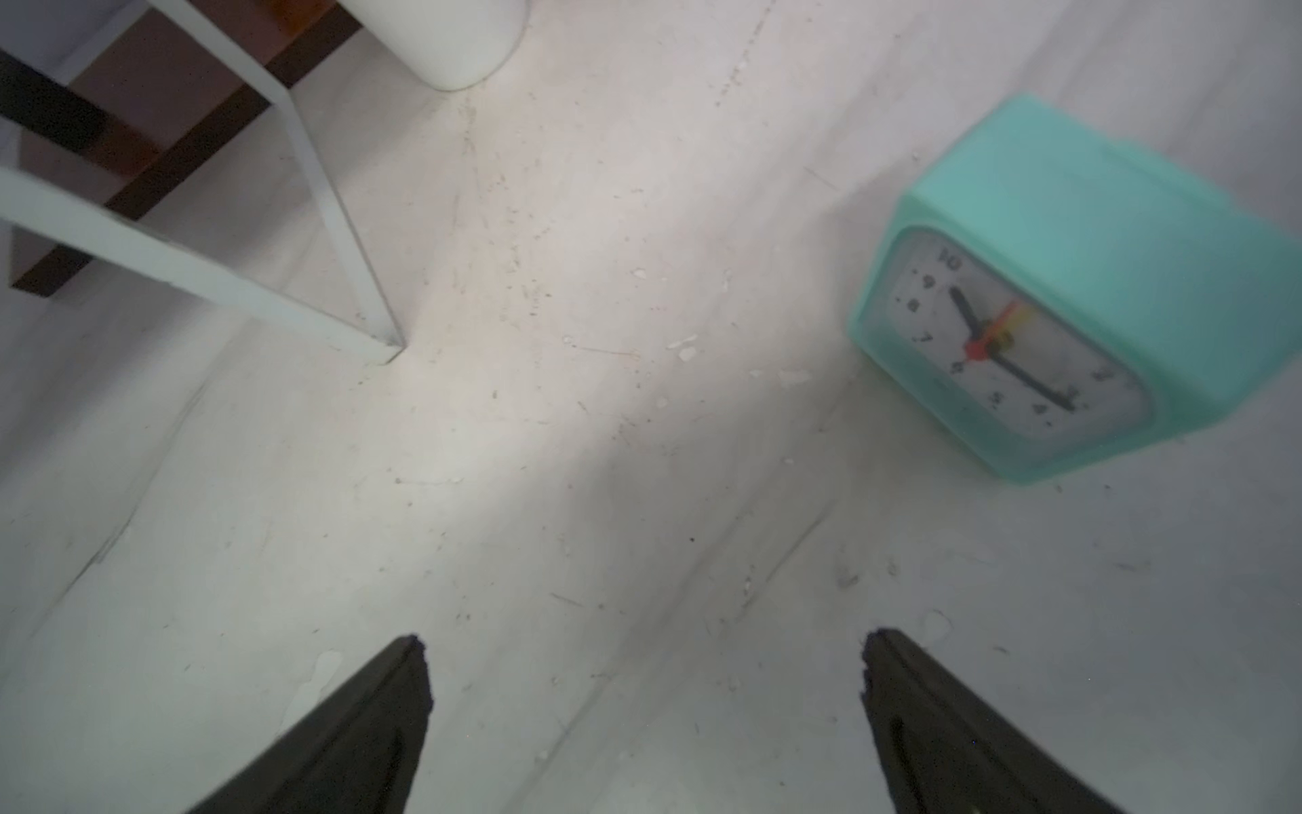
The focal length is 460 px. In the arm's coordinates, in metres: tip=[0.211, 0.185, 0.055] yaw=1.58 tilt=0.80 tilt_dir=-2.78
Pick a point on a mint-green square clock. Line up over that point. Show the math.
Mint-green square clock: at (1078, 306)
Where the gripper would land: (698, 620)
Error right in the image ≈ 0.079 m
Error up in the image ≈ 0.058 m
Image right, in the arm's axes = (cos(yaw), sin(yaw)) = (cos(1.58), sin(1.58)) = (-0.009, 1.000)
Image up, in the arm's axes = (-sin(yaw), cos(yaw)) = (-1.000, -0.009)
Move = error right * image right + error up * image up = 0.079 * (-0.009, 1.000) + 0.058 * (-1.000, -0.009) = (-0.059, 0.078) m
Goal = tip + move = (0.211, 0.185) + (-0.059, 0.078) = (0.152, 0.263) m
Distance to move = sqrt((-0.059)^2 + 0.078^2) = 0.098 m
Lined up already (within 0.02 m)? 0.098 >= 0.02, so no
